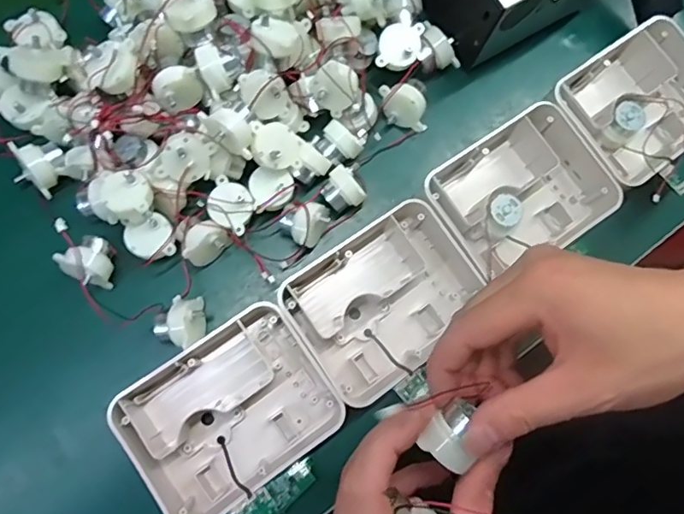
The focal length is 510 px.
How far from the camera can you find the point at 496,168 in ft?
1.356

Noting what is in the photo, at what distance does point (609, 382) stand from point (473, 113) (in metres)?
0.269

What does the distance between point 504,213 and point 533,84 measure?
0.138 metres

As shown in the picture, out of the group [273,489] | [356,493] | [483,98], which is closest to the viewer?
[356,493]

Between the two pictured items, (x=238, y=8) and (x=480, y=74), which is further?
(x=480, y=74)

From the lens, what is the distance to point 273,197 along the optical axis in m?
0.373

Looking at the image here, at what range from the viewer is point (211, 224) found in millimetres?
365

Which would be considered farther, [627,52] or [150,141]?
[627,52]

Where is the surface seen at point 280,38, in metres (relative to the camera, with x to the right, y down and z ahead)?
(-0.041, -0.143, 0.338)

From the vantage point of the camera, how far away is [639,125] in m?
0.393

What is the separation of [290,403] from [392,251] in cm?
13.5

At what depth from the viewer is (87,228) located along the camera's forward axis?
370 mm

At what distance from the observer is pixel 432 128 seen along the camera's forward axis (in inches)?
16.56

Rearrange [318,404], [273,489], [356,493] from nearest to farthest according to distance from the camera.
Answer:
[356,493], [273,489], [318,404]

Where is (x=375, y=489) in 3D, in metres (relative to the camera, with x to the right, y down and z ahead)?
(0.014, 0.098, 0.217)

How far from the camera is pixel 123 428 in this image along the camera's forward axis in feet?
1.056

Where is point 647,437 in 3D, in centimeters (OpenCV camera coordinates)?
(18.6, 11.0, 31.3)

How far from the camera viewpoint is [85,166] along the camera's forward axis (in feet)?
1.170

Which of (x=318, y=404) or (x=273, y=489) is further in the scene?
(x=318, y=404)

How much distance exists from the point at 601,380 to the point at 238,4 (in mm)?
333

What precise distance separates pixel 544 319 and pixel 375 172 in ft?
0.699

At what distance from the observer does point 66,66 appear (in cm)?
36.5

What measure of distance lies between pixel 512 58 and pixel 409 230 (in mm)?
175
